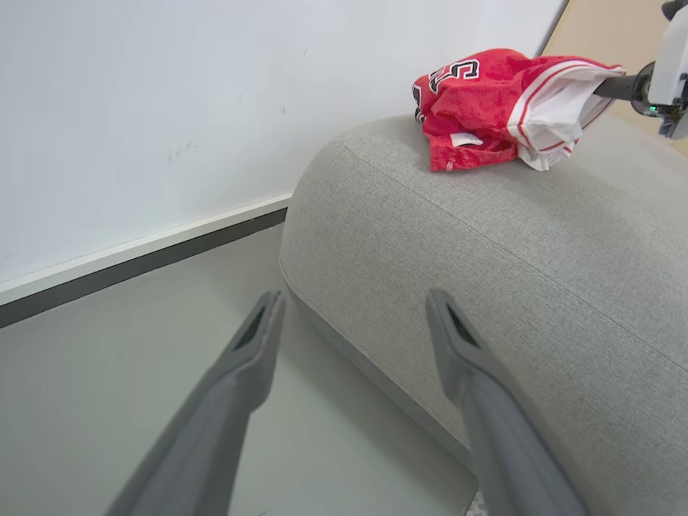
Am I right that the red jersey at (496, 107) is closer to the camera than the dark baseboard at (102, 272), or not? Answer yes or no. Yes
From the camera, how far is point (548, 441)? 59 millimetres
For the log: distance between the red jersey at (496, 107) and the dark baseboard at (102, 272)? 589 millimetres
Point (45, 133) or point (158, 206), farther from camera? Point (158, 206)
Can you tell if point (260, 448) is closer to the camera than point (276, 154)? Answer yes or no. Yes
Using depth, how far is point (553, 379) from point (276, 154)? 582 millimetres
What's the camera's distance to point (409, 255)? 365 millimetres
Please tell me the depth of point (553, 379) as seen from the camera. 304 millimetres
